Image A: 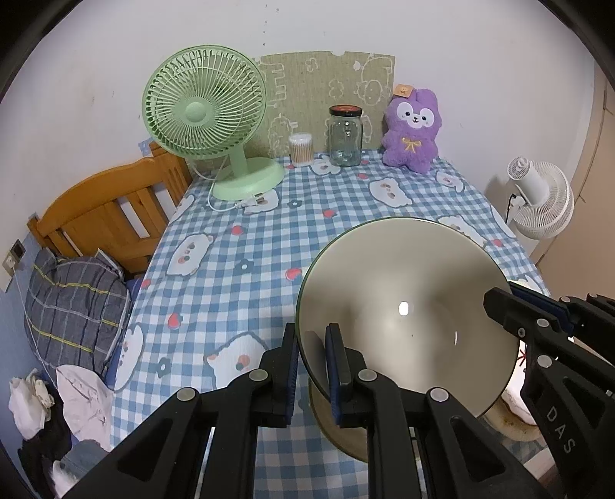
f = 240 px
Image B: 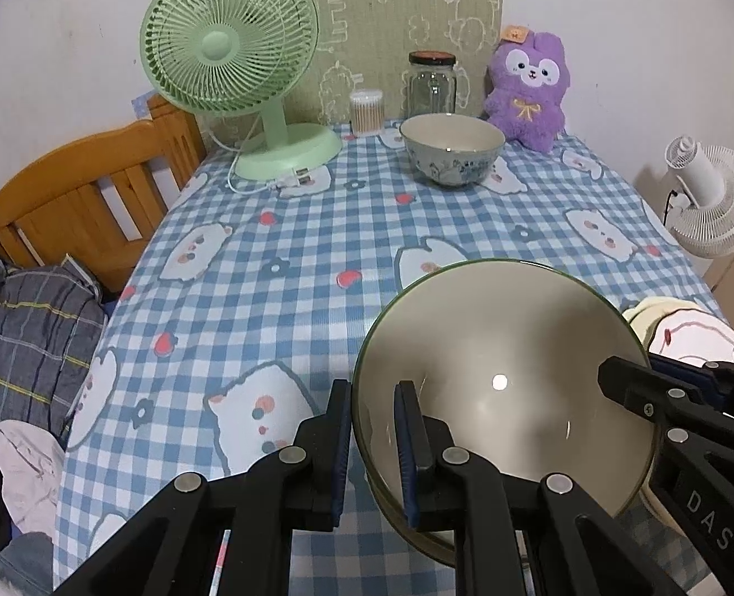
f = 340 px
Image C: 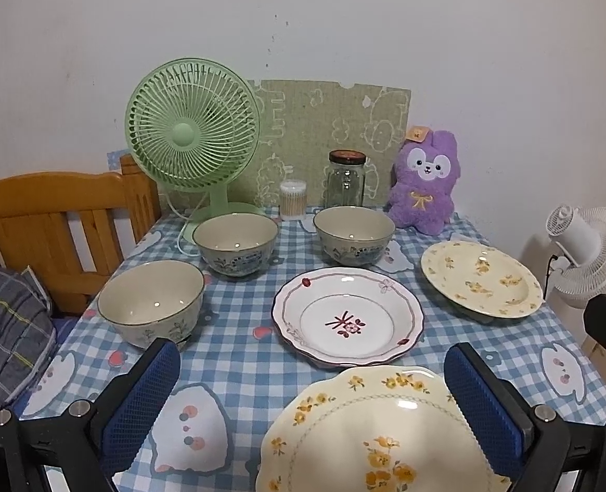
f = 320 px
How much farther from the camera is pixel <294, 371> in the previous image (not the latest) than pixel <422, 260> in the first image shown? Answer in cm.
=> 10.4 centimeters.
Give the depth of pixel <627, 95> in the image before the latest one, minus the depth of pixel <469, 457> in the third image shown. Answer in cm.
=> 26.4 centimeters.
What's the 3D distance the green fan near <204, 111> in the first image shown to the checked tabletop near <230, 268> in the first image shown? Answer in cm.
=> 24.8 centimeters.
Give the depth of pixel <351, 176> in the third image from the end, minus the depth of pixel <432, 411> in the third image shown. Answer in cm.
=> 22.4 centimeters.
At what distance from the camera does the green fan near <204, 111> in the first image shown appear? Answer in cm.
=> 27.0 centimeters.
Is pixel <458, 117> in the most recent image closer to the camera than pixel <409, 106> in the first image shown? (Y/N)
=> N.
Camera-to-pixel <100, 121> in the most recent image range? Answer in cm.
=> 59.0 centimeters.
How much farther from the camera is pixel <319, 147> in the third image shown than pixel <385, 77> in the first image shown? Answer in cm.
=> 24.6 centimeters.
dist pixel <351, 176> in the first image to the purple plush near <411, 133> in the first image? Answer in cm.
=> 18.1 centimeters.
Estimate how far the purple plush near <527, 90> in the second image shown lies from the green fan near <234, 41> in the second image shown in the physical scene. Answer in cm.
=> 41.9 centimeters.
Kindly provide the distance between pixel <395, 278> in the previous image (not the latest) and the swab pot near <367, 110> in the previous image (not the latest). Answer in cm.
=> 32.3 centimeters.
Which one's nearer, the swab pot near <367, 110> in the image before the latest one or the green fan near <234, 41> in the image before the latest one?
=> The green fan.
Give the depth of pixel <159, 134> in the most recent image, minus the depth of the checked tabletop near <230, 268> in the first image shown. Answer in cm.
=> 8.0 centimeters.
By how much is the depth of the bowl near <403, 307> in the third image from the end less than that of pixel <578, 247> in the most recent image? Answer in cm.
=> 40.5 centimeters.
